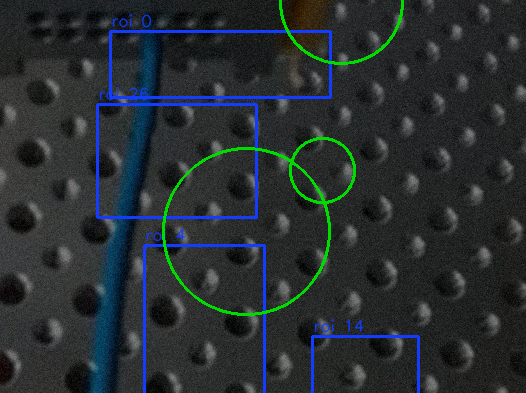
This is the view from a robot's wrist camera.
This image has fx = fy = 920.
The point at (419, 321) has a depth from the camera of 26.6 cm.
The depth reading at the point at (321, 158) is 27.8 cm.
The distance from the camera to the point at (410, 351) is 25.8 cm.
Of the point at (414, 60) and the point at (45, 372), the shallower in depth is the point at (45, 372).
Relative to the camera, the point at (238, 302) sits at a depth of 24.8 cm.
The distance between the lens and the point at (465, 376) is 26.0 cm.
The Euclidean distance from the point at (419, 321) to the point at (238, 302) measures 5.3 cm.
